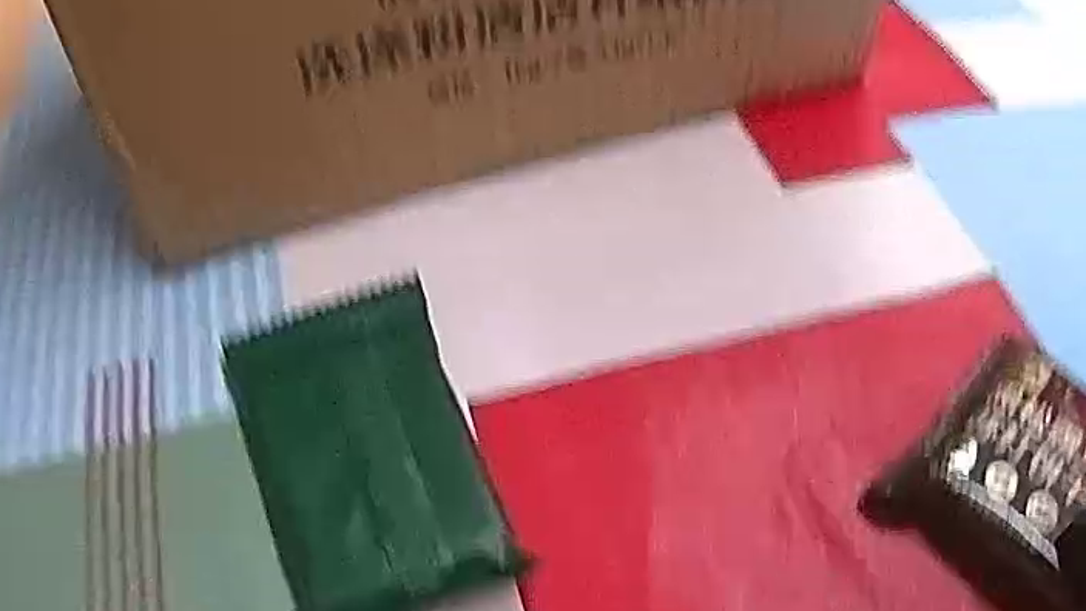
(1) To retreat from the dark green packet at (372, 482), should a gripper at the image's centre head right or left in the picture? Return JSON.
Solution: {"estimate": "right"}
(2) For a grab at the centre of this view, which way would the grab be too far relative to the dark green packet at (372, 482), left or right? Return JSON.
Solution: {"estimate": "right"}
